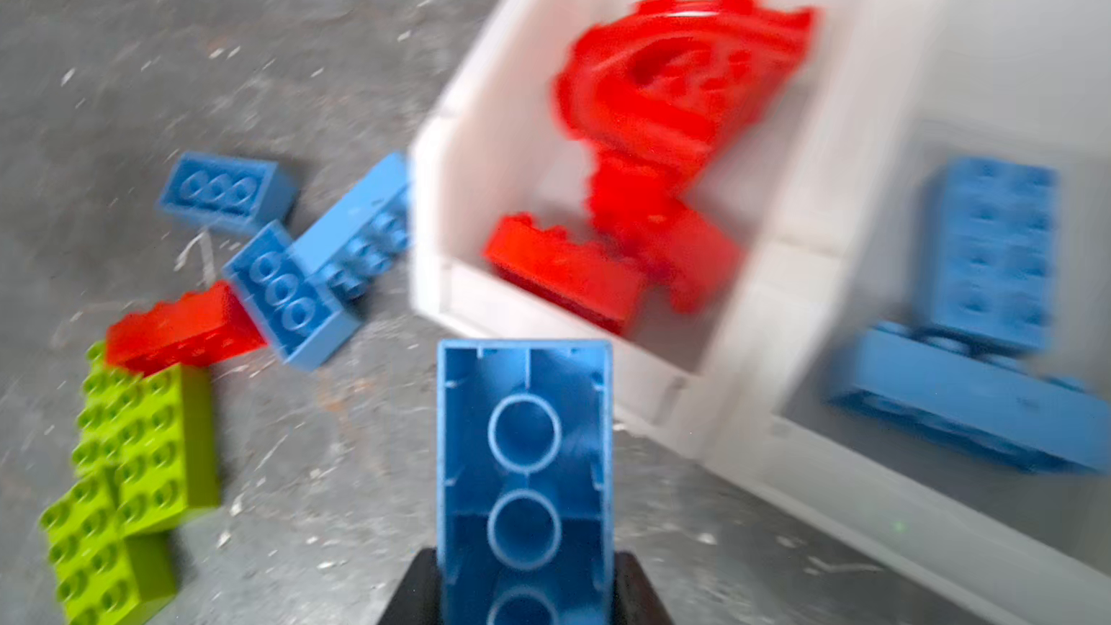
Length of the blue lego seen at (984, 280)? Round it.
Roughly 0.06 metres at its longest.

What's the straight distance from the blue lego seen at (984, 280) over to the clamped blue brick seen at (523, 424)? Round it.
Estimated: 0.17 metres.

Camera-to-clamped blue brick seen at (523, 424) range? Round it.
I'd estimate 0.09 metres.

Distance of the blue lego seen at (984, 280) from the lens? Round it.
Depth: 0.16 metres.

